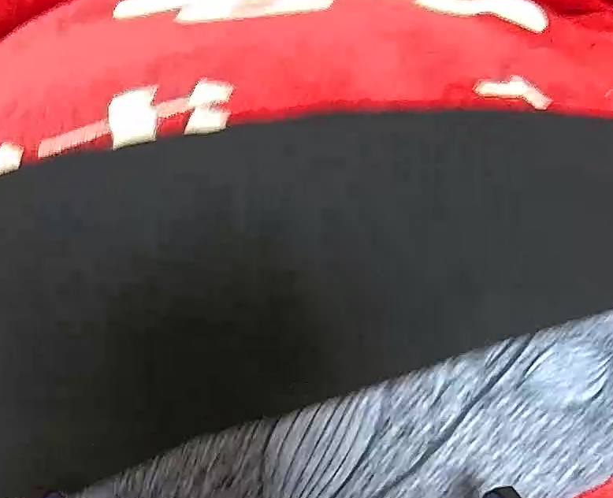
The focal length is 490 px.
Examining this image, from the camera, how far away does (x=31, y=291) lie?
13.6 cm

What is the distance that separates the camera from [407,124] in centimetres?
18.0

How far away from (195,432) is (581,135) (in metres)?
0.193

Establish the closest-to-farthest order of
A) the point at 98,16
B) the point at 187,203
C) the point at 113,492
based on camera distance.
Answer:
the point at 113,492 → the point at 187,203 → the point at 98,16

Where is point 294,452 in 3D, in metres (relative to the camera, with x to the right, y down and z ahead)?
(-0.003, 0.051, 0.114)

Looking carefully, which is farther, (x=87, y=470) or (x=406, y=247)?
(x=406, y=247)

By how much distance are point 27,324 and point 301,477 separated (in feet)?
0.307

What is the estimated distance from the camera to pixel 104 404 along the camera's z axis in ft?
0.384

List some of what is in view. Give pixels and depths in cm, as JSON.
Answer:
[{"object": "lining strip", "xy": [362, 447], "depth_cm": 11.7}]

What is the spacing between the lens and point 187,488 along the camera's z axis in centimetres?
10.7

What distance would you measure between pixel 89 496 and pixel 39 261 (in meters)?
0.079

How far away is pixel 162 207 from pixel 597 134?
185 millimetres

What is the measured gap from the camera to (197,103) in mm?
235

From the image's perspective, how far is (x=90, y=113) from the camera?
0.237m

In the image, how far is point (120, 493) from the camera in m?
0.104

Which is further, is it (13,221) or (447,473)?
(13,221)

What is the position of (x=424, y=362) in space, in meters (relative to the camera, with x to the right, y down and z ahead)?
(0.033, 0.030, 0.129)

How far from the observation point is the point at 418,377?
0.417ft
